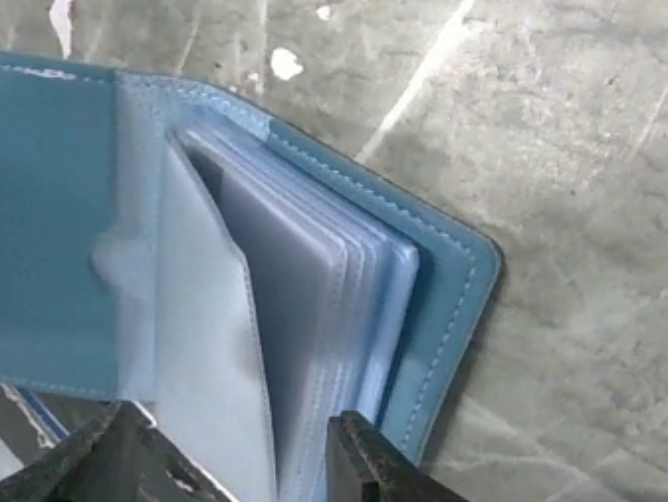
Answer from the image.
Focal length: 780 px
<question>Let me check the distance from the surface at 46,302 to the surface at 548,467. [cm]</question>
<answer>13.4 cm</answer>
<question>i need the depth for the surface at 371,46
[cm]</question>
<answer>14.6 cm</answer>
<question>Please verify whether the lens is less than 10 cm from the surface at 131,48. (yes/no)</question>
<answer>no</answer>
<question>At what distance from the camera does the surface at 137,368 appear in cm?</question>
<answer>21.6 cm</answer>
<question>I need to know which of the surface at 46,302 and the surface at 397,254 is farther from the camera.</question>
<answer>the surface at 46,302</answer>
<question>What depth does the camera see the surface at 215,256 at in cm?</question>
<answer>16.4 cm</answer>
